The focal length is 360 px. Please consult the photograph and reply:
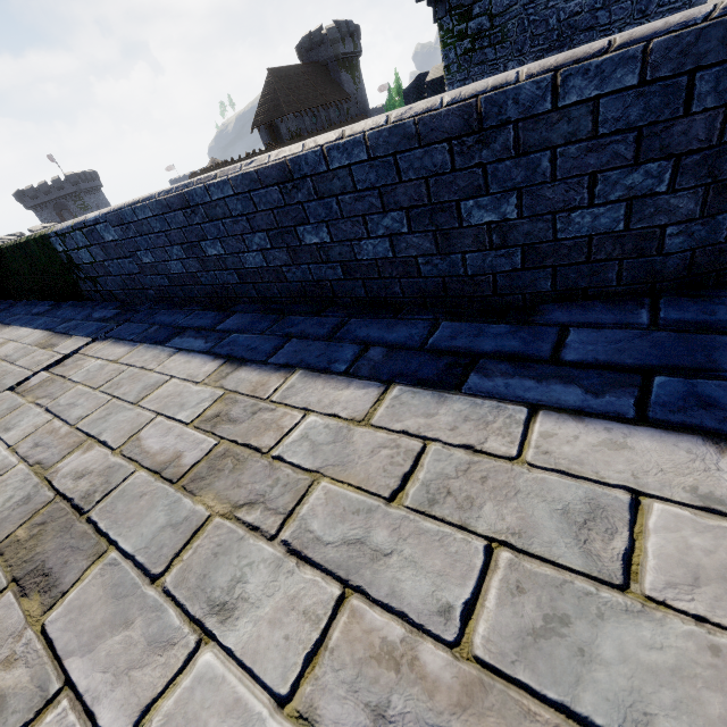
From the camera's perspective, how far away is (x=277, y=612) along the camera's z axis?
102 cm

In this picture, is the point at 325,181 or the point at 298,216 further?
the point at 298,216

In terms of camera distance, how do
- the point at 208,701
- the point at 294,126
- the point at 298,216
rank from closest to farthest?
1. the point at 208,701
2. the point at 298,216
3. the point at 294,126

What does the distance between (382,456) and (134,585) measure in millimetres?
948

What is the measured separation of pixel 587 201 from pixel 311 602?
6.08 ft

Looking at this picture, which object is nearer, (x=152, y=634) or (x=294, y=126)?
(x=152, y=634)

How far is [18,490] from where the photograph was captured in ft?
6.18

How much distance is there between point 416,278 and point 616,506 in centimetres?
152

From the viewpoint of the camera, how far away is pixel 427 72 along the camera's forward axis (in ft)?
66.7

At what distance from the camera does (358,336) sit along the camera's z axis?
2.19 m

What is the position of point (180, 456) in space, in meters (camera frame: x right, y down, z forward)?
(-0.89, 0.45, 1.76)

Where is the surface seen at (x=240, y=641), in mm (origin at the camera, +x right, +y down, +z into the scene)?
(-334, 753, 985)

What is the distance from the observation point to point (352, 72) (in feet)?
186

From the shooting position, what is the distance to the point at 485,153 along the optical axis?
1.60 meters

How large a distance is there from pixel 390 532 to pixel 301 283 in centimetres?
202

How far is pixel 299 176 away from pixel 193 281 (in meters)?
1.85

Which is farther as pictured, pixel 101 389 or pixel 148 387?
pixel 101 389

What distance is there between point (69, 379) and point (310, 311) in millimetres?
2140

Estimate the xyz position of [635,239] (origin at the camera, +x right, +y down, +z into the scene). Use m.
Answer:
(1.20, -0.55, 1.60)

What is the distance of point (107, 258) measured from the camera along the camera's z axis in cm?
414

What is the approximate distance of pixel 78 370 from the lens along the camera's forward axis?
3.06 m

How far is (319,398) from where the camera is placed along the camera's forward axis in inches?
70.8

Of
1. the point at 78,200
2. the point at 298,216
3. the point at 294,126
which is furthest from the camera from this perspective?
the point at 78,200
